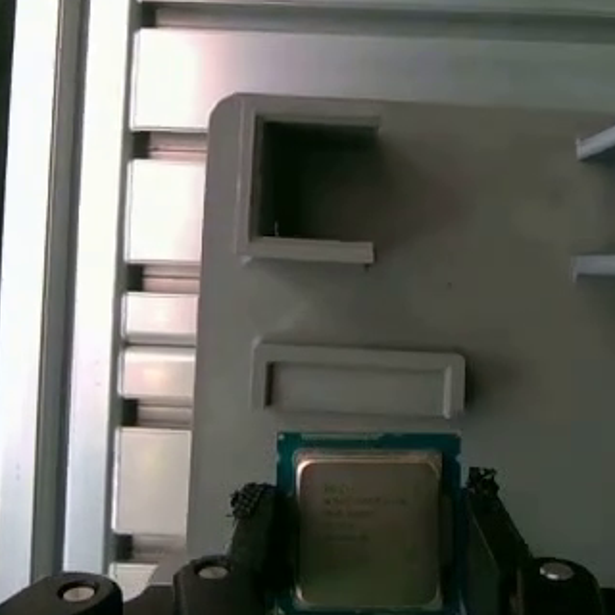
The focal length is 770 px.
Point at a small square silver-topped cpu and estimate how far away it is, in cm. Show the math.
Location: (369, 504)
Opposite edges: (368, 452), (368, 608)
Apparent size = 608 - 452 = 156 px
Actual size ≈ 3.1 cm
Distance from the camera = focal length · actual size / apparent size = 770 · 3.1 / 156 = 15.3 cm
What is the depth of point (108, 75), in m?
0.232
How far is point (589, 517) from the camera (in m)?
0.217
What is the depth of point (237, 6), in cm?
23.4
